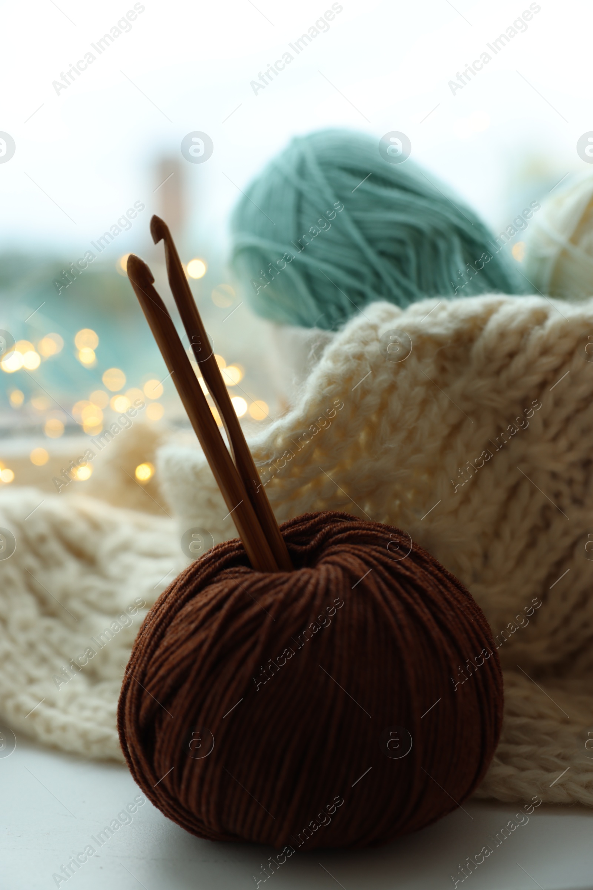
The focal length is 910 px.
More than 400 mm between the camera and the brown yarn ball at (313, 692)? Return a boolean.

false

Which is further into the scene, the mint green yarn ball at (357, 234) or the crochet hook handle at (219, 394)?

the mint green yarn ball

Depth reading at pixel (349, 464)? Report lengths in millimeters. Roughly is fine.

290 mm

Compute the norm of the vector from pixel (490, 96) to pixel (314, 148). Report lengths in millimeters. Roughly is fine.

131 mm

What distance is there between the crochet hook handle at (219, 394) and the brown yarn ball at (313, 692)? Report lengths in millimeters. Roughly is fine.

79 mm

What's nearer the camera in this picture, pixel (314, 148) or pixel (490, 96)?

pixel (314, 148)

Estimate the distance from the camera to pixel (450, 208). Report lengths in millimeters. Roughly is fine.

365 mm

What's the 3D distance the mint green yarn ball at (357, 234) to pixel (450, 208)? Report lengths in millimeters. Roughly is fine.

39 mm

